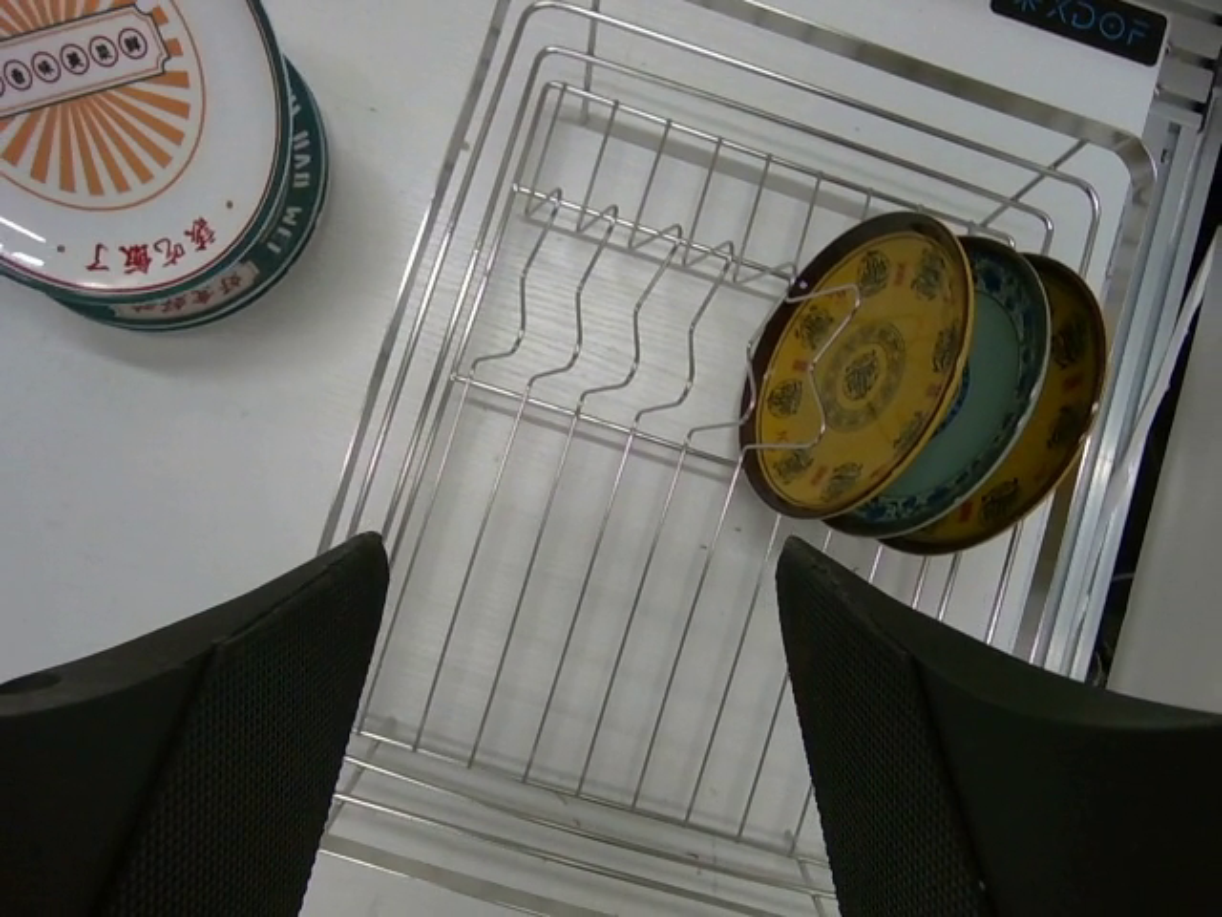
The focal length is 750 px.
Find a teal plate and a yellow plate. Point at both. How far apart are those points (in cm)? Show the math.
Teal plate: pixel (1007, 362), depth ~ 32.1 cm
Yellow plate: pixel (888, 373), depth ~ 33.9 cm
Difference in the image plane ~ 4.5 cm
Depth difference = 33.9 - 32.1 = 1.8 cm
Distance = sqrt(difference in the image plane**2 + depth difference**2) = sqrt(4.5**2 + 1.8**2) = 4.8 cm
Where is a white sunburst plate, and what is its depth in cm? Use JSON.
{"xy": [146, 106], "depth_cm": 35.2}
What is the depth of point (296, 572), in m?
0.121
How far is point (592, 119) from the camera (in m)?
0.430
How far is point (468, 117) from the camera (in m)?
0.426
